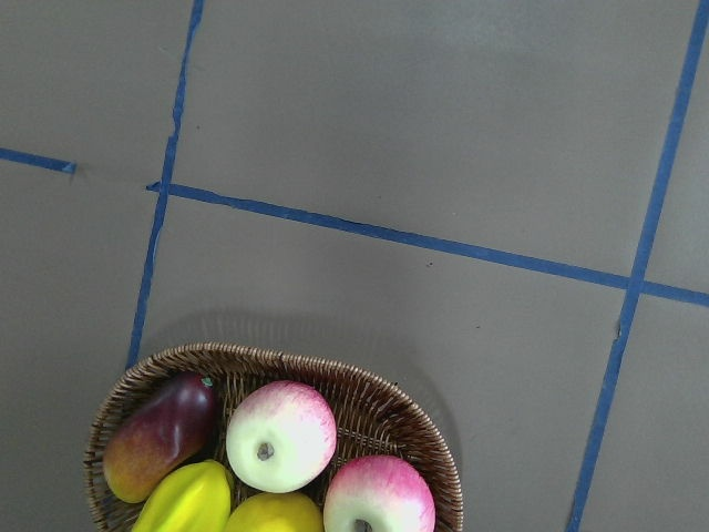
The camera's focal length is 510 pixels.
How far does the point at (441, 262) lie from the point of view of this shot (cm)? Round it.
I'd say 42 cm.

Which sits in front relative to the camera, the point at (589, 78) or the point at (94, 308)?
The point at (589, 78), it seems.

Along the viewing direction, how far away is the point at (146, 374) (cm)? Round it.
Maybe 42 cm.

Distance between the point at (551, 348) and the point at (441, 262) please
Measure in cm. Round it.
Around 11 cm, point to point.

